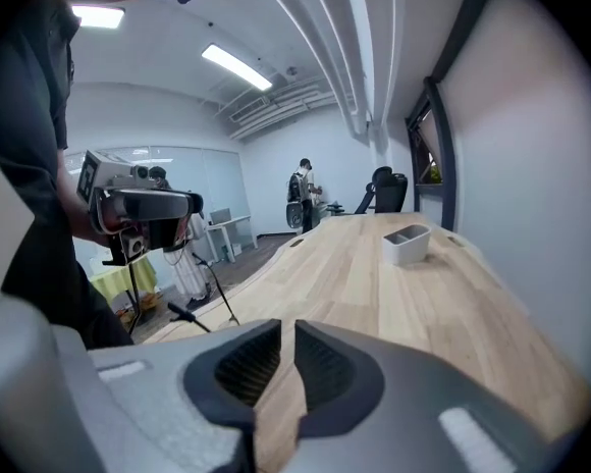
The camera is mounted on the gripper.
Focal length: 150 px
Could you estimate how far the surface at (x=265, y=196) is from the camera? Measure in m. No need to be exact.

3.94 metres, roughly.

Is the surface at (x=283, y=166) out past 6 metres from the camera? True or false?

False.

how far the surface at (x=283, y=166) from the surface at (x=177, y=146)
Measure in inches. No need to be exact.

The distance is about 93 inches.

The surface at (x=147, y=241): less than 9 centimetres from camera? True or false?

False.

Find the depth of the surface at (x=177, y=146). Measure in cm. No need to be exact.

That's 224 centimetres.

